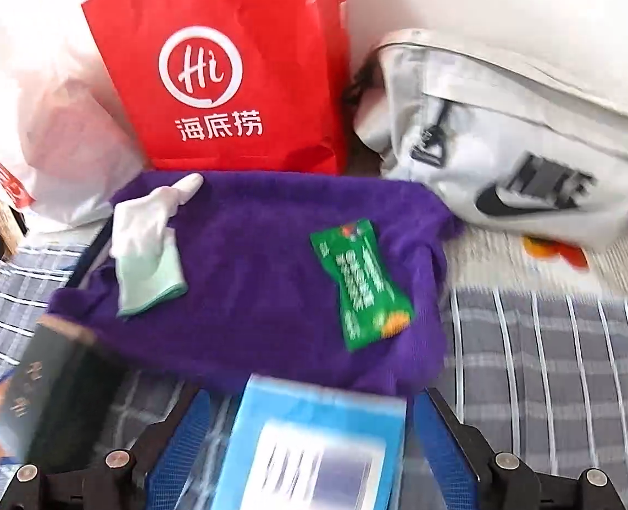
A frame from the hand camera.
Q: The red paper bag @ column 229, row 73 or the checked bed cover @ column 581, row 369: which one is nearer the camera? Reply in plain English.
A: In this photo, of the red paper bag @ column 229, row 73 and the checked bed cover @ column 581, row 369, the one closer to the camera is the checked bed cover.
Q: The pale grey backpack @ column 526, row 150 or the blurred light blue box @ column 306, row 506: which one is nearer the camera? Reply in plain English.
A: In this photo, of the pale grey backpack @ column 526, row 150 and the blurred light blue box @ column 306, row 506, the one closer to the camera is the blurred light blue box.
Q: The purple towel @ column 262, row 281 or the blurred dark green box @ column 53, row 397: which one is nearer the camera? Reply in plain English.
A: In this photo, of the purple towel @ column 262, row 281 and the blurred dark green box @ column 53, row 397, the one closer to the camera is the blurred dark green box.
Q: The spot at column 445, row 248 or the spot at column 512, row 129: which one is nearer the camera? Reply in plain English.
A: In this photo, of the spot at column 445, row 248 and the spot at column 512, row 129, the one closer to the camera is the spot at column 512, row 129.
Q: The spot at column 476, row 208 or the spot at column 380, row 304: which one is nearer the camera? Reply in plain English.
A: In this photo, of the spot at column 476, row 208 and the spot at column 380, row 304, the one closer to the camera is the spot at column 380, row 304.
